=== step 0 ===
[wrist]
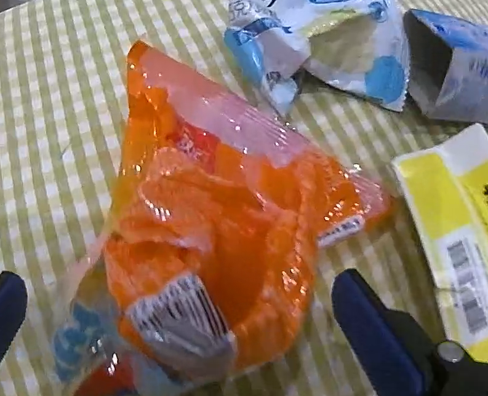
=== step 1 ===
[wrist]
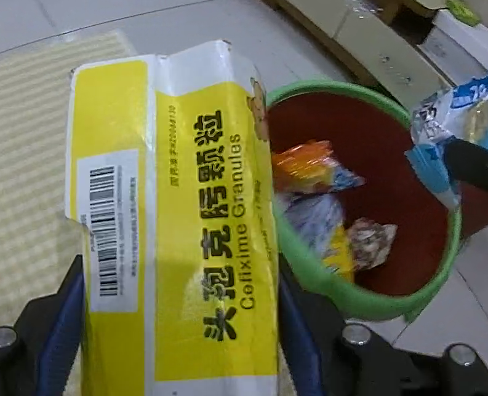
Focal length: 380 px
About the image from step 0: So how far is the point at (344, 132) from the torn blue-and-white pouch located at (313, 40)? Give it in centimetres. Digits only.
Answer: 4.6
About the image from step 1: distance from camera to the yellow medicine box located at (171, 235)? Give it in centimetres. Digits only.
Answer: 9.5
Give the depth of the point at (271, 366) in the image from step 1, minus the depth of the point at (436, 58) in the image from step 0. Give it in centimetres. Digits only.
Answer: -6.2
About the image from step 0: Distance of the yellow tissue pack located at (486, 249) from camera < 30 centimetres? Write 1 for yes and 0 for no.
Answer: 1
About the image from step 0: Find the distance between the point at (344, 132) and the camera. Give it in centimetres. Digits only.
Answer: 17.2
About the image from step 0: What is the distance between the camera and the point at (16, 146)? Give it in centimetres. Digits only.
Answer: 15.1
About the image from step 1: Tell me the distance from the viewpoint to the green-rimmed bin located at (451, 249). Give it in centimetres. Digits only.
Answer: 32.9
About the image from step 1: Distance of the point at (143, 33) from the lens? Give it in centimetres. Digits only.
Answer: 104.3
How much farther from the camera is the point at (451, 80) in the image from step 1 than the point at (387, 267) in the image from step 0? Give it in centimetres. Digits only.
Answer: 85.0
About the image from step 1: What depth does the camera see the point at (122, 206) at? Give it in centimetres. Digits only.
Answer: 9.8
